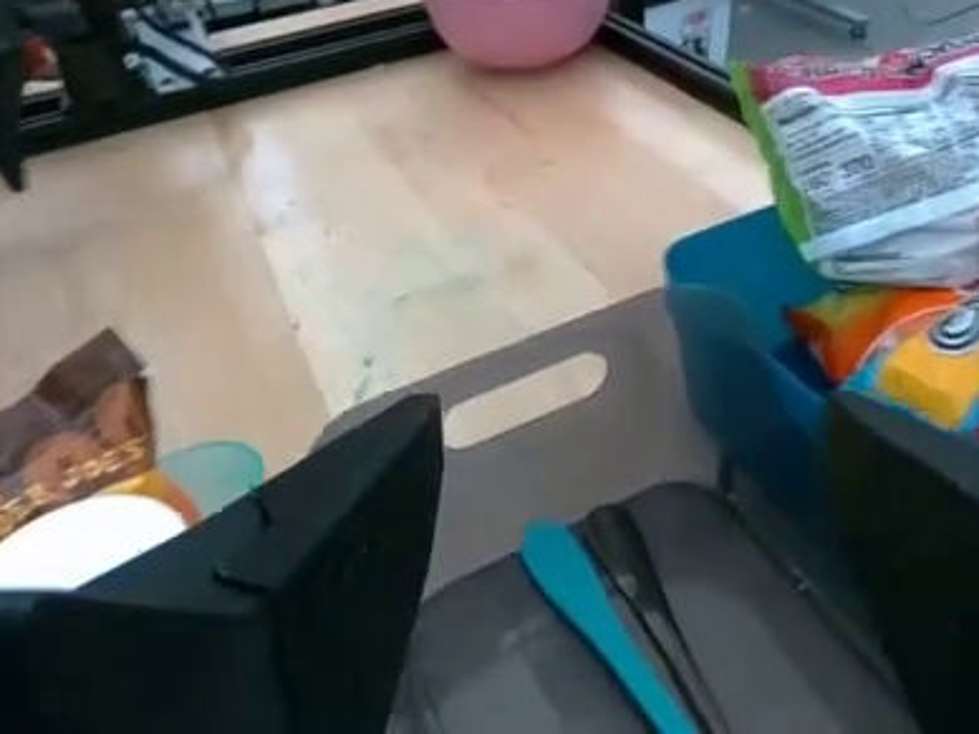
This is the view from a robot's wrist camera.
what's the forward distance to the blue bin seen at (738, 271) from the fingertips along the gripper's pointing direction
Answer:
around 20.6 cm
What is the distance that the fingertips are from the teal-handled utensil seen at (558, 566)?
Answer:
around 18.0 cm
How much left-right adjustment before the fingers are lined up with the blue bin seen at (738, 271)?
Answer:
6.3 cm right
